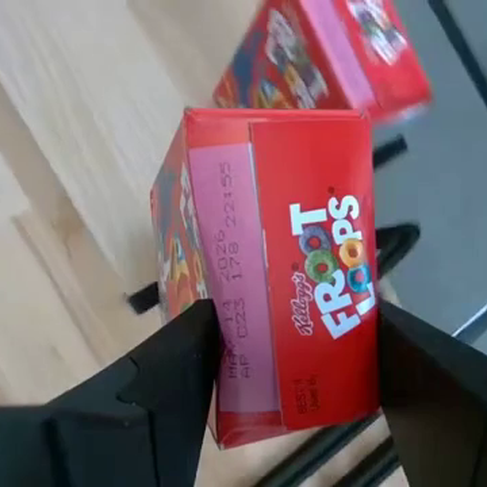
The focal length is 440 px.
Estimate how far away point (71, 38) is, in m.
0.260
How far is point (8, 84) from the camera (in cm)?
24.7
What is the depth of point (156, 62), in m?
0.275
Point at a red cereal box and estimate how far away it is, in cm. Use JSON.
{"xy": [264, 191], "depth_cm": 8.8}
